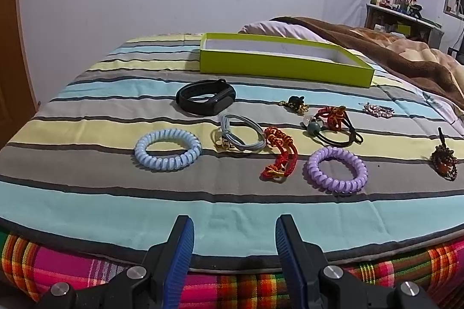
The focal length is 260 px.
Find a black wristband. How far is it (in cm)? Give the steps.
Position in the image: (223, 96)
Opposite edges: (175, 100), (236, 96)
Span in the image = sqrt((236 - 175)**2 + (100 - 96)**2) = 61 px
Real span ~ 6.6 cm
Distance = focal length * real span / span in the image = 260 * 6.6 / 61 = 28.1 cm
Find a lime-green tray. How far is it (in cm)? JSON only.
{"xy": [226, 54], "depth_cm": 34.7}
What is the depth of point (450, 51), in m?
1.63
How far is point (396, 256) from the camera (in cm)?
13.6
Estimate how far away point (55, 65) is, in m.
1.06
